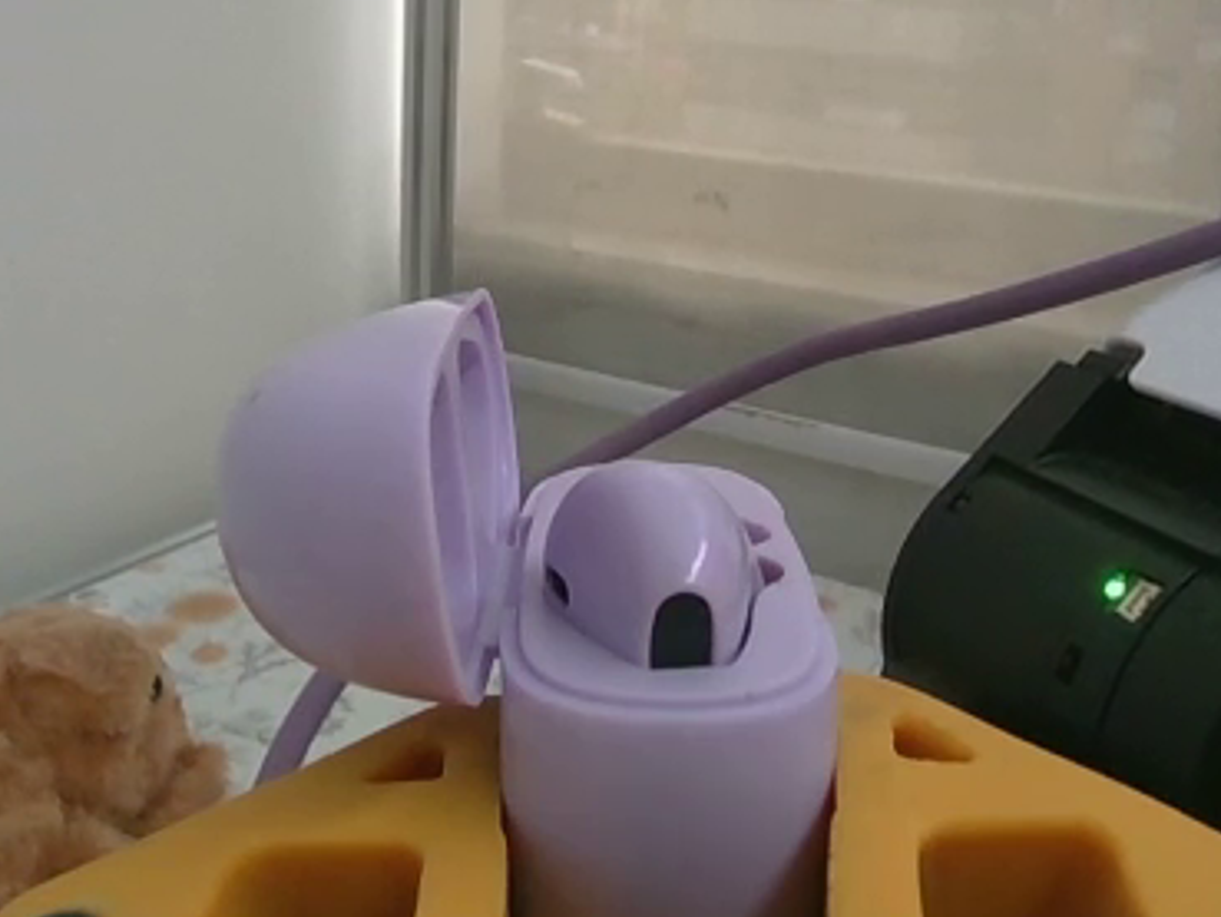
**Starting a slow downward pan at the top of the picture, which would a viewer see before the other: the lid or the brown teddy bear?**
the lid

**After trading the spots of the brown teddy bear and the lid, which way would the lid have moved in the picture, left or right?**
left

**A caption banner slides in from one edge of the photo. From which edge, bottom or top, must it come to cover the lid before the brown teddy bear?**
top

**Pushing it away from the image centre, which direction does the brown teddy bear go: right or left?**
left

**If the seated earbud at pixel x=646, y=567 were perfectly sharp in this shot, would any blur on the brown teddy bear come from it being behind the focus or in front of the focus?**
behind the focus

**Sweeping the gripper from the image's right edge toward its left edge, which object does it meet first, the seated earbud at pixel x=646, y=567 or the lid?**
the seated earbud

